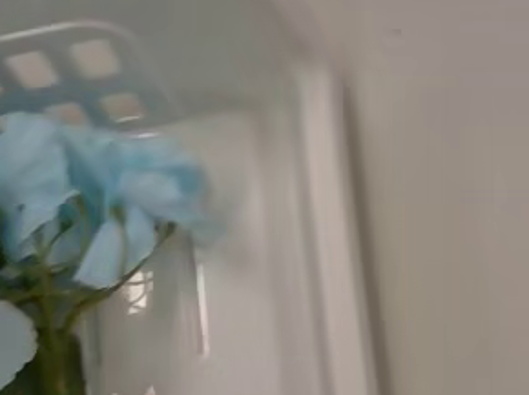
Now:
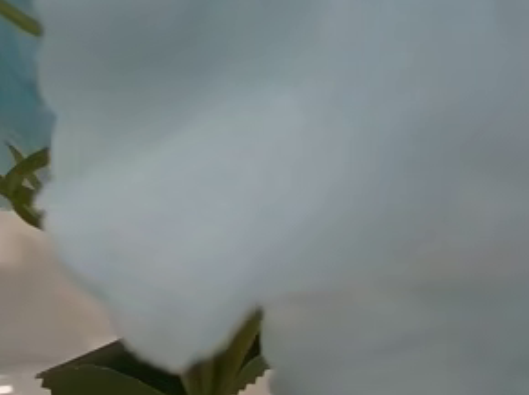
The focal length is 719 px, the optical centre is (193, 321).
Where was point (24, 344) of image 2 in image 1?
[224, 75]
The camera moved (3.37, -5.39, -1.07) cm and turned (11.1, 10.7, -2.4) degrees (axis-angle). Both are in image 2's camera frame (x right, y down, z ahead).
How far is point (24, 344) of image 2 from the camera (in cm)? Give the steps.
In image 1: (224, 75)
Lens distortion: small
Corrected for the turn = (224, 75) rotated by (-11.1, -10.7, 2.4) degrees = (97, 220)
Shift in y = 220 - 344 = -124 px
Pixels from centre = 220 - 321 = -101 px
Depth = (focal length · move down - pixels from centre · move ahead) / shift = (719 · (-5.39) - (-101) · (-1.07)) / (-124) = (-3875.41 - 108.07) / (-124) = -3983.48 / (-124) = 32.1 cm
